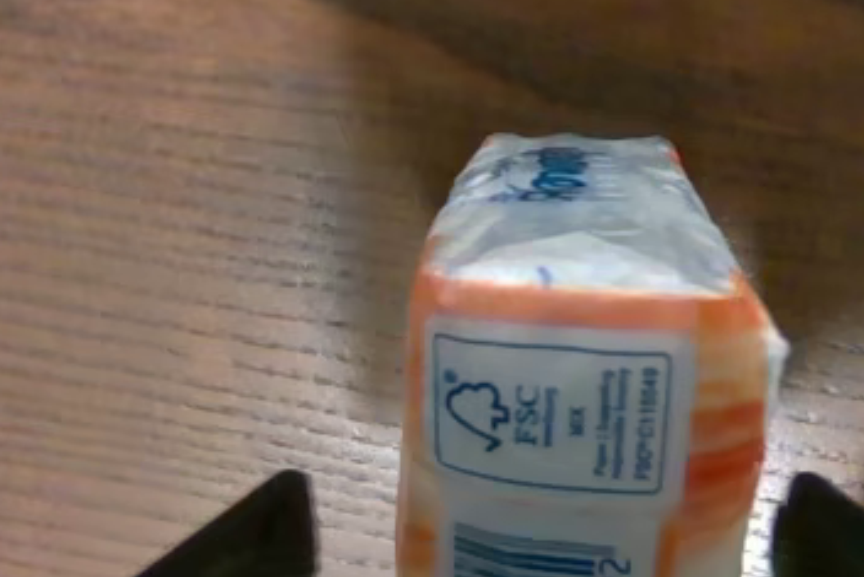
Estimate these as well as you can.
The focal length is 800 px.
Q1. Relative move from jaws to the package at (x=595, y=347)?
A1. 0.6 centimetres to the right / 3.5 centimetres up / 1.6 centimetres back

